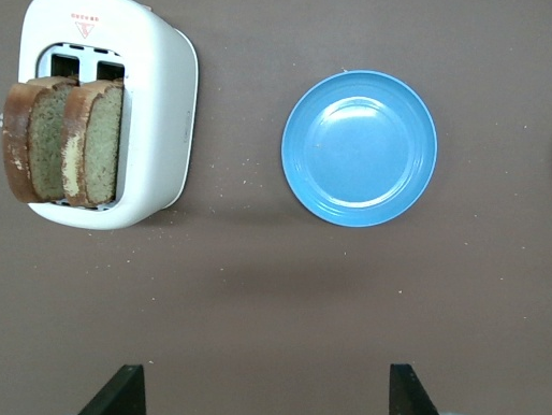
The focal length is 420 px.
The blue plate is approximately 197 mm in width.
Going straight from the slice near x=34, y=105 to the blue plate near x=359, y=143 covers 365 mm.
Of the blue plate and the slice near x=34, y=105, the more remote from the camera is the blue plate.
